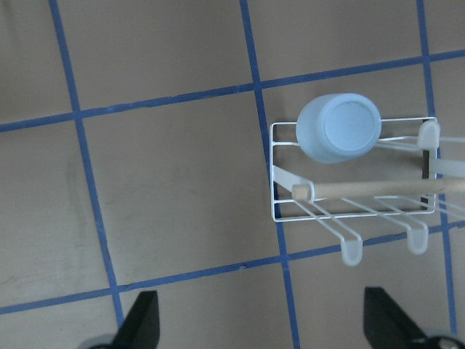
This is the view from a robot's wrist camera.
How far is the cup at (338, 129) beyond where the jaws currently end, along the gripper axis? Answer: Roughly 14.9 cm
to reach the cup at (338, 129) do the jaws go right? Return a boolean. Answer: True
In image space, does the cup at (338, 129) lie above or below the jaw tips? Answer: Above
